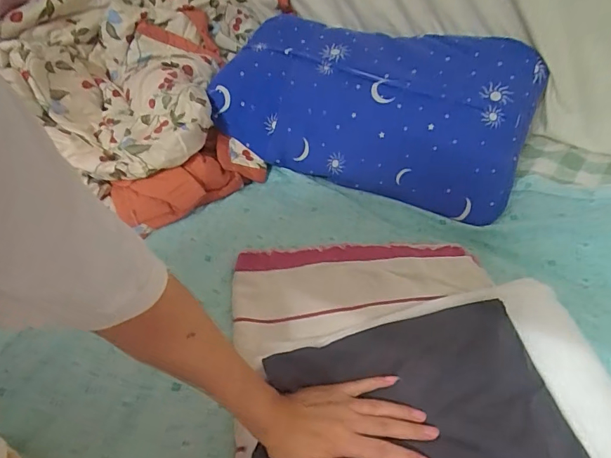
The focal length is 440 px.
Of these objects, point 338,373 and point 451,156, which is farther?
point 451,156

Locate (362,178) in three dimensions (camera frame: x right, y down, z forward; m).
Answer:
(0.102, -0.091, 0.778)

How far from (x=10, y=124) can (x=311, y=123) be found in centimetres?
61.0

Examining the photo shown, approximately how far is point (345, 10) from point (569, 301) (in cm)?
79.5

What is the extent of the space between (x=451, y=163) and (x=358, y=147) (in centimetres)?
16.1

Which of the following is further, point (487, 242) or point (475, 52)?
point (475, 52)

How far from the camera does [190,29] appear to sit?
98.0 cm

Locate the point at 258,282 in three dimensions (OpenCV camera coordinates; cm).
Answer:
(-6.8, 7.6, 63.1)

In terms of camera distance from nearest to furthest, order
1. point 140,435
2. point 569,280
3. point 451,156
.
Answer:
point 140,435 < point 569,280 < point 451,156

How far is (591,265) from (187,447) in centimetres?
63.0

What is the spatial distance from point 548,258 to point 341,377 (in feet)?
1.338

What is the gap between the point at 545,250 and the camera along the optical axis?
694 mm

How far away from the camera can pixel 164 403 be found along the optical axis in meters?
0.529

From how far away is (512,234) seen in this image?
70.8cm

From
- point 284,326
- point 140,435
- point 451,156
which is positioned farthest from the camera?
point 451,156

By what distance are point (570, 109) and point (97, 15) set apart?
987 mm

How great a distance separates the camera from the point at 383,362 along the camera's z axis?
0.506 metres

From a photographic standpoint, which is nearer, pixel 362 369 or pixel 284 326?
pixel 362 369

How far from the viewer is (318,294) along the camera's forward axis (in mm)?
622

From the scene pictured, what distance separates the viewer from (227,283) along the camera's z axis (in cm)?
64.8

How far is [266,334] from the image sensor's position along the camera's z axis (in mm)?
589

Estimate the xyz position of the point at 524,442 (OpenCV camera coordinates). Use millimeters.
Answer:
(211, 205, 427)

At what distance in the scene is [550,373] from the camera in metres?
0.479
